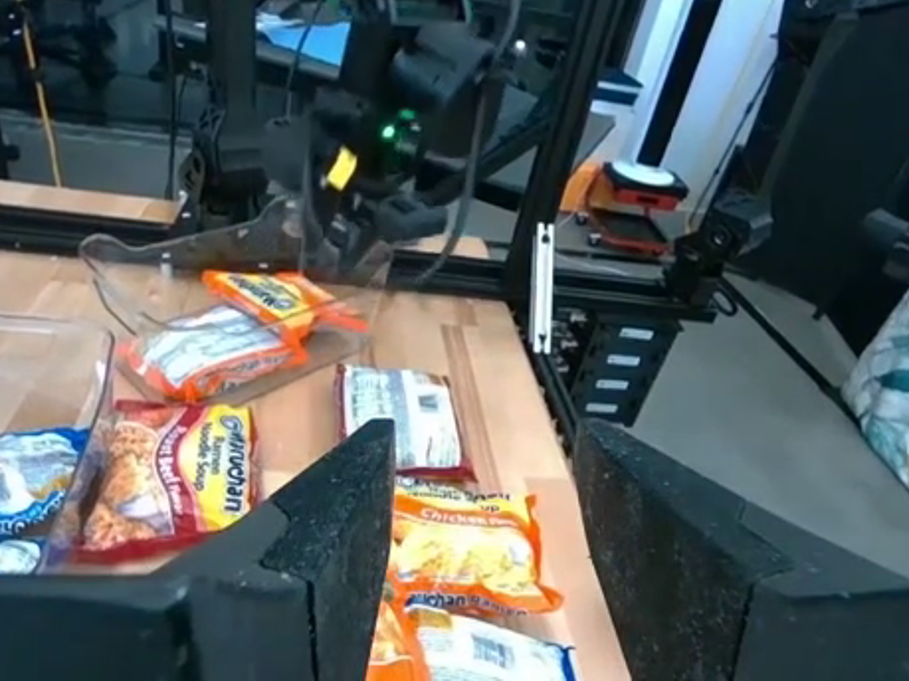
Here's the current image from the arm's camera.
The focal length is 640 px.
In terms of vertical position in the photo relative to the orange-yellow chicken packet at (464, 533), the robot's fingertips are further up.
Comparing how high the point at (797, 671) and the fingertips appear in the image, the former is lower.
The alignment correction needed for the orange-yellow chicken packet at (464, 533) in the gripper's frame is 0.02 m right and 0.22 m down.
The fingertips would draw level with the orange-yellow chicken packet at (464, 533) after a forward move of 0.27 m.
